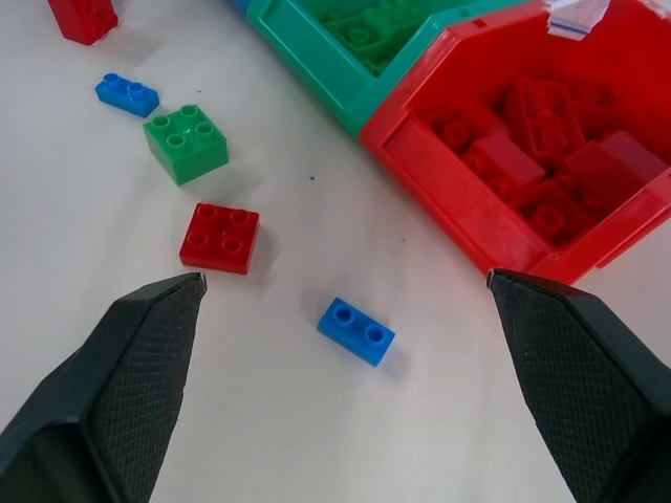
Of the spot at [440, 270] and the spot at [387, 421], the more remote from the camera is the spot at [440, 270].
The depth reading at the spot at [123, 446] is 0.061 metres.
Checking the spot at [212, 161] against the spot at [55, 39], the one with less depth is the spot at [212, 161].
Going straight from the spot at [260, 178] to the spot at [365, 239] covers 0.070 metres.
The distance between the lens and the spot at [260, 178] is 0.238 metres.
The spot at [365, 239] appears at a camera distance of 0.223 metres.
